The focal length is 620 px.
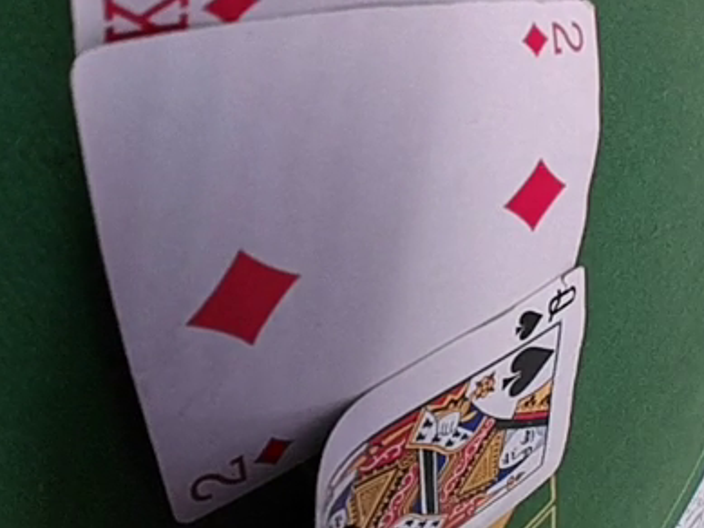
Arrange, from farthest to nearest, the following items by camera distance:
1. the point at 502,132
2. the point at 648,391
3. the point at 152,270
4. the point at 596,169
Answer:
1. the point at 648,391
2. the point at 596,169
3. the point at 502,132
4. the point at 152,270

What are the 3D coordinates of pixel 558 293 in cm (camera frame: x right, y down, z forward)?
(4.0, 0.6, 11.5)

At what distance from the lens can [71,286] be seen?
0.192 ft

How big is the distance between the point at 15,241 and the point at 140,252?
0.01 metres

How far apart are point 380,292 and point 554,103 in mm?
44

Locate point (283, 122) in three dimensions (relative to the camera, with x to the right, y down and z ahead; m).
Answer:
(-0.007, -0.016, 0.066)

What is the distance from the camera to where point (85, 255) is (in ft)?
0.19

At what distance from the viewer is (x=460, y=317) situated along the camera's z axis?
0.10 metres

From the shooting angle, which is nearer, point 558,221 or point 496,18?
point 496,18

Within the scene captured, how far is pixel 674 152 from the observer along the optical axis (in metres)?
0.14

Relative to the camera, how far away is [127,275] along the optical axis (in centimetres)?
6.1

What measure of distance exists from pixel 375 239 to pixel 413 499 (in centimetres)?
5.6

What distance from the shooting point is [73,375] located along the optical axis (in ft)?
0.20

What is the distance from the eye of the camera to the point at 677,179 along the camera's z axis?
140mm

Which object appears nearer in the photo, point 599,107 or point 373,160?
point 373,160

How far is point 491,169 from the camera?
9.0 cm

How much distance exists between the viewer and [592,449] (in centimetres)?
15.9

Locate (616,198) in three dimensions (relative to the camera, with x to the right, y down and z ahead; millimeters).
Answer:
(55, -13, 121)

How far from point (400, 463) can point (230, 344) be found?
45 mm

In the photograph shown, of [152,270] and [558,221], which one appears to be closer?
[152,270]

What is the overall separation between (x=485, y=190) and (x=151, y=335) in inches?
2.06

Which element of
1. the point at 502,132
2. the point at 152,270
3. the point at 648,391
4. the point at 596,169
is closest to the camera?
the point at 152,270

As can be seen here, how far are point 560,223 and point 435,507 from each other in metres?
0.06
